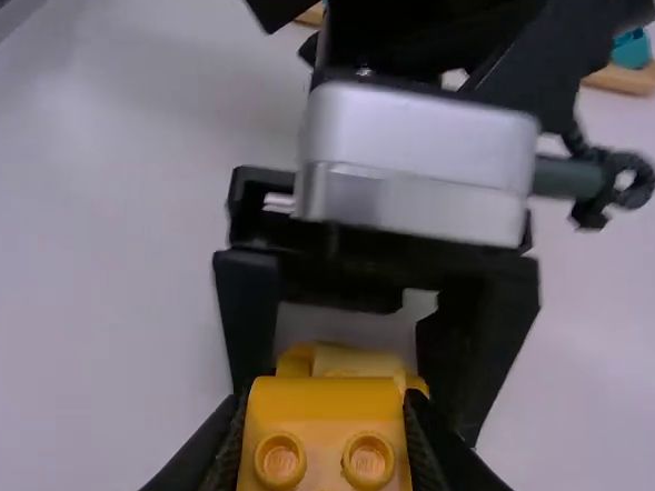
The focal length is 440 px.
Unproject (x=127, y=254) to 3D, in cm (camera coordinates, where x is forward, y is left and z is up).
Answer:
(20.7, 9.6, -0.5)

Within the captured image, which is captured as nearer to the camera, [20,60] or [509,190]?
[509,190]

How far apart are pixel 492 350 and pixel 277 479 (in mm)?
88

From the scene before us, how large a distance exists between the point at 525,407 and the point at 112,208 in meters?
0.221

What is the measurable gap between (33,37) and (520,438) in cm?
38.8

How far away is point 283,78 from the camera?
1.066ft

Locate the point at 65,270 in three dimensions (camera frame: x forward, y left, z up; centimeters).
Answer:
(19.6, 12.0, -1.1)

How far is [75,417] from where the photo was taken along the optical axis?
6.26 inches

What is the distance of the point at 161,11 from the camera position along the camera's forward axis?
1.171 feet

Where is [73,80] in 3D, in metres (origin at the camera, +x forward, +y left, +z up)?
(0.283, 0.165, 0.107)

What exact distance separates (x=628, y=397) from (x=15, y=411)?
0.866ft

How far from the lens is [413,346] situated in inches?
7.99

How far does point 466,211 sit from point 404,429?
1.72 inches

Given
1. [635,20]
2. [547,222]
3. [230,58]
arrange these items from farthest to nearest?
[230,58], [547,222], [635,20]

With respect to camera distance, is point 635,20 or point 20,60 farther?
point 20,60

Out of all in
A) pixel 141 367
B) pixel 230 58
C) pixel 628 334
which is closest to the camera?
pixel 141 367

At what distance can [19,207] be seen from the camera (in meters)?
0.214

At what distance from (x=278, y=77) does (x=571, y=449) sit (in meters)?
0.291

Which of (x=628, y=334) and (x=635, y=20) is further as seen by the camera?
(x=628, y=334)

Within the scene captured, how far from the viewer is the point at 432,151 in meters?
0.079

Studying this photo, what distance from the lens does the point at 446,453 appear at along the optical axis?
6.5 centimetres

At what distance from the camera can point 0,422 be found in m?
0.154

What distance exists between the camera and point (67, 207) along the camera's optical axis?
0.219m
